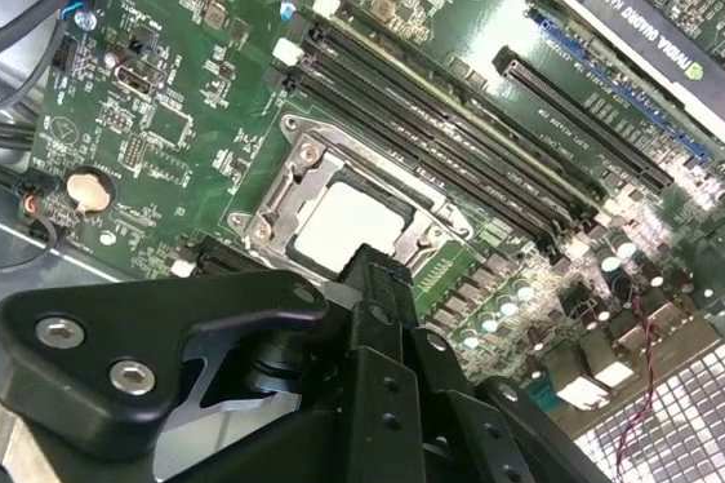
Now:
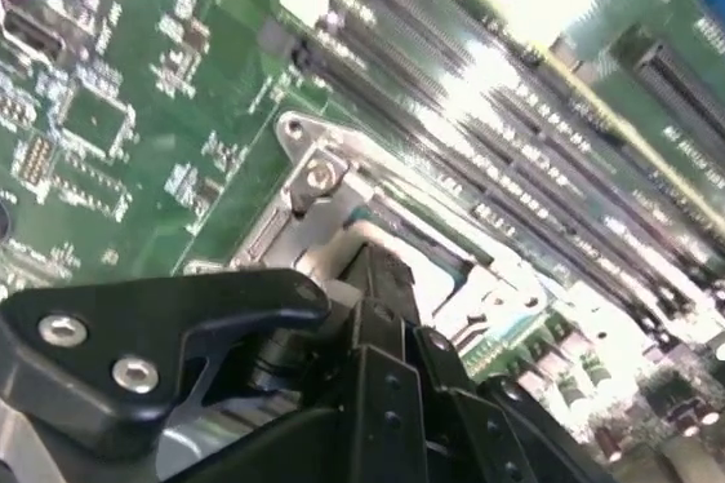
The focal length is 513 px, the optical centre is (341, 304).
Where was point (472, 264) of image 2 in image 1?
[417, 208]
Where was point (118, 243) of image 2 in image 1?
[184, 202]
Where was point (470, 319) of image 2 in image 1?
[420, 246]
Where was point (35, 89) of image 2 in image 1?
[132, 108]
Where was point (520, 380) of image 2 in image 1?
[461, 289]
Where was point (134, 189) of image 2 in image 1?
[193, 166]
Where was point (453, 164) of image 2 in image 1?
[396, 142]
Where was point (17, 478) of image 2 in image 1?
on the gripper
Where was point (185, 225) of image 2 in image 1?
[226, 188]
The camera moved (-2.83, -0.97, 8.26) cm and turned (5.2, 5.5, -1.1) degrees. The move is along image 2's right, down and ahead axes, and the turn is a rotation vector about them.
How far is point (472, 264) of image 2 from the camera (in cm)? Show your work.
Match in image 1: (417, 208)
Lens distortion: small
Corrected for the turn = (417, 208) rotated by (-5.2, -5.5, 1.1) degrees = (368, 257)
Shift in x = 368 − 472 = -104 px
Pixels from centre = 368 − 341 = 27 px
Depth = (focal length × move right − pixels from centre × move ahead) / shift = (513 × (-2.83) − 27 × 8.26) / (-104) = (-1451.79 − 223.02) / (-104) = -1674.81 / (-104) = 16.1 cm
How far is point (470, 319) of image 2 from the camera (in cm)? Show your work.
Match in image 1: (420, 246)
Lens distortion: small
Corrected for the turn = (420, 246) rotated by (-5.2, -5.5, 1.1) degrees = (370, 294)
Shift in x = 370 − 470 = -100 px
Pixels from centre = 370 − 341 = 29 px
Depth = (focal length × move right − pixels from centre × move ahead) / shift = (513 × (-2.83) − 29 × 8.26) / (-100) = (-1451.79 − 239.54) / (-100) = -1691.33 / (-100) = 16.9 cm
